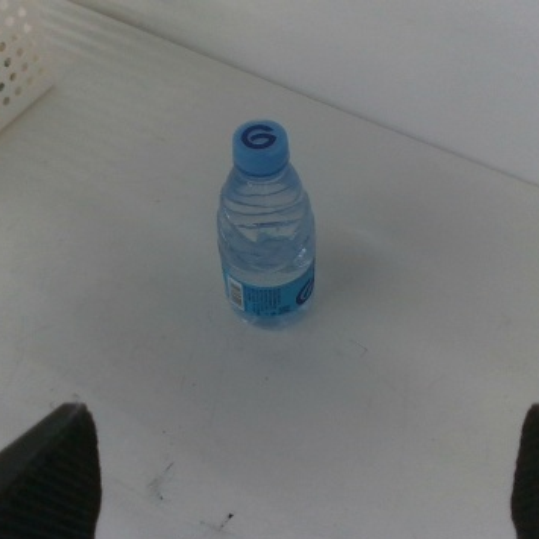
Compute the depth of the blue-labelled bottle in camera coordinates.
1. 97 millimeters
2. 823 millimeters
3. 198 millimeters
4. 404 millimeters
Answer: 4
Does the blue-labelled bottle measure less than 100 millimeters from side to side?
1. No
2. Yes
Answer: 2
